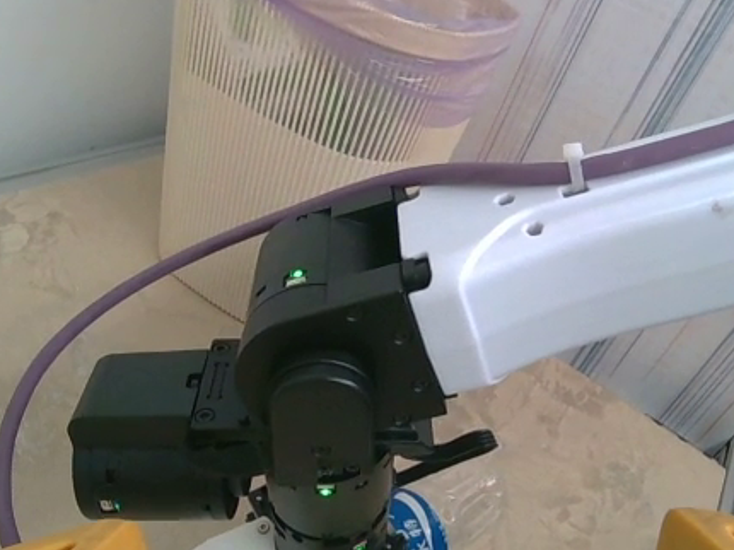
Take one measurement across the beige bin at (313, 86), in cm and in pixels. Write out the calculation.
True size: about 23.4 cm
Edges: (172, 74), (482, 92)
Apparent size = sqrt((482 - 172)^2 + (92 - 74)^2) = 311 px
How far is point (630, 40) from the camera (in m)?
0.646
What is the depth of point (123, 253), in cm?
62.2
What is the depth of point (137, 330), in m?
0.552
